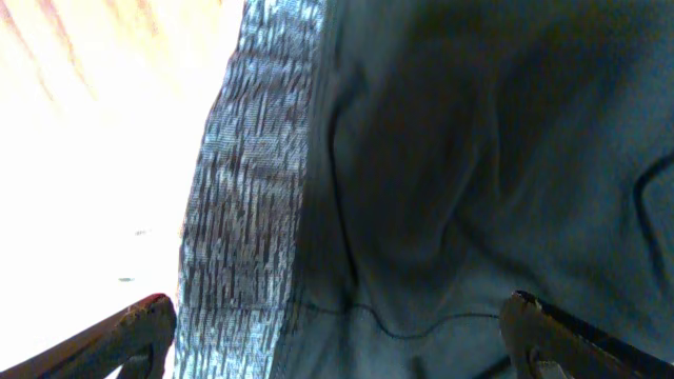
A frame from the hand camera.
Question: how far between point column 117, row 17 and point column 590, row 31
Report lengths in inches.
Answer: 8.9

Question: Say the depth of point column 590, row 31. Report lengths in inches.
Answer: 6.8

Question: does point column 397, row 166 exceed 4 inches in distance from the camera
Answer: yes

Question: distance camera point column 64, row 53
Report lengths in inches.
Answer: 5.8

Question: Give me the depth of point column 117, row 17. Report lengths in inches.
Answer: 5.9

